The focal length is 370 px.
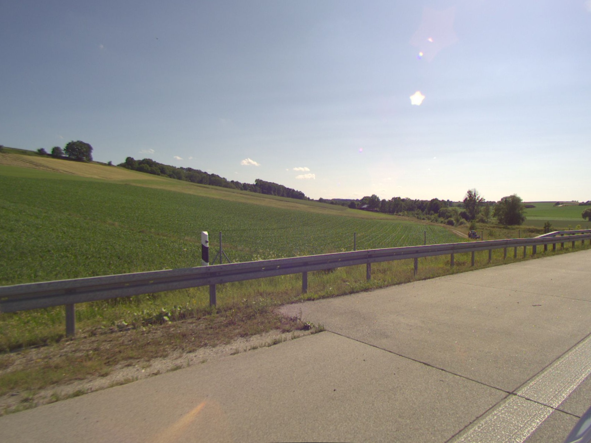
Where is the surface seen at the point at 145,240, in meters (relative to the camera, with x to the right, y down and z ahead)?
(-19.53, 2.40, 48.95)

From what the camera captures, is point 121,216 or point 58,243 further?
point 121,216

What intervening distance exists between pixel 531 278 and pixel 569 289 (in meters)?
1.46

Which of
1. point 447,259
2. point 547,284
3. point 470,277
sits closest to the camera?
point 547,284

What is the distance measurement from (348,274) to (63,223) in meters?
55.4

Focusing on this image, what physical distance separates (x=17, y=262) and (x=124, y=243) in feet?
43.8

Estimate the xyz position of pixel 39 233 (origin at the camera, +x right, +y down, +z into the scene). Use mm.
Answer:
(-29442, 1258, 43829)

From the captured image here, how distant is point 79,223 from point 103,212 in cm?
2103

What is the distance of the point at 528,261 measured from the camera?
12.3m

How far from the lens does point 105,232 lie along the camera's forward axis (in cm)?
5078

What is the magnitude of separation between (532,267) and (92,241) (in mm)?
44863

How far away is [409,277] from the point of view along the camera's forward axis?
896 cm

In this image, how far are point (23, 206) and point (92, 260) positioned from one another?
34.3 m

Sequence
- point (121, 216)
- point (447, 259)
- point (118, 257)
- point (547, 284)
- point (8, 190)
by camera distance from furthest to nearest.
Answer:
point (8, 190) > point (121, 216) > point (118, 257) > point (447, 259) > point (547, 284)

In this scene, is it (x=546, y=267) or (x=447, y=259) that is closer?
(x=546, y=267)

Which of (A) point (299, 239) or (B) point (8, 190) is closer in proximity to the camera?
(A) point (299, 239)

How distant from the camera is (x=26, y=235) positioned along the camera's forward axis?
138 ft

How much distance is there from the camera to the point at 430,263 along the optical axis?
12.4 meters

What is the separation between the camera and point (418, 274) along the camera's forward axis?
9.57 meters

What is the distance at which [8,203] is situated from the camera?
61.3 m

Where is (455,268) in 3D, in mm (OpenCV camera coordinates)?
(4561, 1287, 10224)

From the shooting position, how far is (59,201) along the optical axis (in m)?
78.9

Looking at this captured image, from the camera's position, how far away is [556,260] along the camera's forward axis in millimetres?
12457
